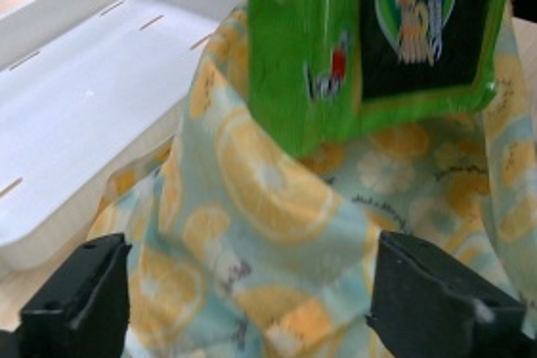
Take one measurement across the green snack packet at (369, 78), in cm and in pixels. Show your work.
True size ≈ 12.4 cm
Opposite edges: (249, 78), (492, 78)
Apparent size = 492 - 249 = 243 px
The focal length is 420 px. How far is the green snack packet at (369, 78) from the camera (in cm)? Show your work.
Depth = focal length · true size / apparent size = 420 · 12.4 / 243 = 21.4 cm
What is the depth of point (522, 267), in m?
0.19
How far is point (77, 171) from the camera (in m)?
0.30
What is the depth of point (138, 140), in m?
0.27
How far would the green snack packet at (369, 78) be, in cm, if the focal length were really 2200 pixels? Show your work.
Depth = focal length · true size / apparent size = 2200 · 12.4 / 243 = 112.3 cm
